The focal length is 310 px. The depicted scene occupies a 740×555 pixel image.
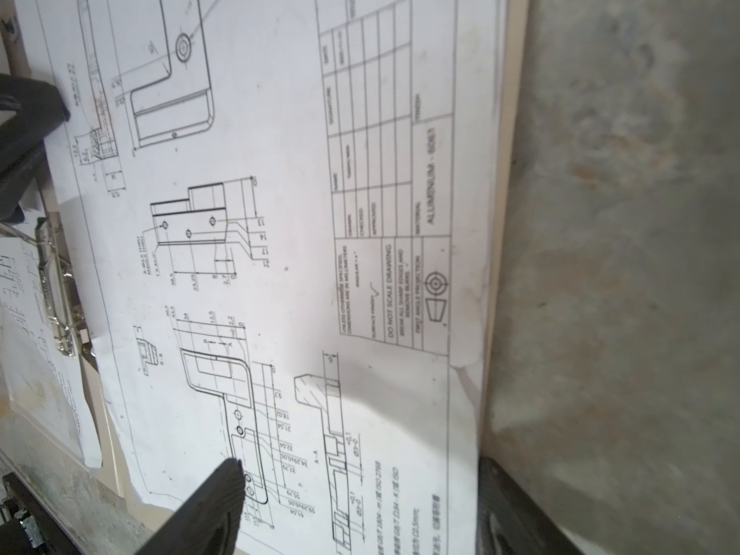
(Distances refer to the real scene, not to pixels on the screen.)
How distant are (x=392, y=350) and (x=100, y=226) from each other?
171 millimetres

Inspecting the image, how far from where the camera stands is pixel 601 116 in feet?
0.231

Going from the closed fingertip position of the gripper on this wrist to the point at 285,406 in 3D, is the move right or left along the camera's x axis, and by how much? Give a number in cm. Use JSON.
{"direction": "left", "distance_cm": 3.1}

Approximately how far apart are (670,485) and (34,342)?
0.402m

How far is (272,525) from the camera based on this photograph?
0.147 meters

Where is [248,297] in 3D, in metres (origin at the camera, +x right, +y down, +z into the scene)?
(-0.050, 0.008, 0.124)

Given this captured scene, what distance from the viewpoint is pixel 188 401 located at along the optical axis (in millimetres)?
158

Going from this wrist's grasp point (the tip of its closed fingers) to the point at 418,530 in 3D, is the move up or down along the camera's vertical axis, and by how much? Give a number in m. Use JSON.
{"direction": "down", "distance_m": 0.031}

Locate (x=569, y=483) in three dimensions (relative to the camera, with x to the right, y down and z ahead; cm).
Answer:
(5.5, 5.3, 8.5)

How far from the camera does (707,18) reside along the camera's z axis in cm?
6.2

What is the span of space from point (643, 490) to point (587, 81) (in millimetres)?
91

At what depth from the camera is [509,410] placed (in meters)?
0.089

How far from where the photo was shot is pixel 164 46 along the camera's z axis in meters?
0.119

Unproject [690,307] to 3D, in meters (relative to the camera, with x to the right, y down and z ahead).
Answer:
(0.068, 0.006, 0.069)

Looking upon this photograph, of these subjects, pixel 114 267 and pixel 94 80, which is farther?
pixel 114 267

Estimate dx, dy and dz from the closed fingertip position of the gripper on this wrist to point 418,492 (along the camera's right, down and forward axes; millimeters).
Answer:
(22, 15, 15)

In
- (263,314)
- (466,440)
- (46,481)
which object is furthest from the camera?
(46,481)

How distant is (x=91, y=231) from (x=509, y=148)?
0.683ft

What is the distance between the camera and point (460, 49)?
3.09 inches

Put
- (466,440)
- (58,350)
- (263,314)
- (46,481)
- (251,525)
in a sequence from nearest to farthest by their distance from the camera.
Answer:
(466,440) → (263,314) → (251,525) → (58,350) → (46,481)

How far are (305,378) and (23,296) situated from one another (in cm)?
28.6

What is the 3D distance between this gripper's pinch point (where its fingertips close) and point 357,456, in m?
0.026

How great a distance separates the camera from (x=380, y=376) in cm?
10.5

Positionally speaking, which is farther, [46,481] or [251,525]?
[46,481]

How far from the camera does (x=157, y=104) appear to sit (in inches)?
4.97

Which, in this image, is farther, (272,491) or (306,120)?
(272,491)

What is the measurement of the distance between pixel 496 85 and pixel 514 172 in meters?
0.019
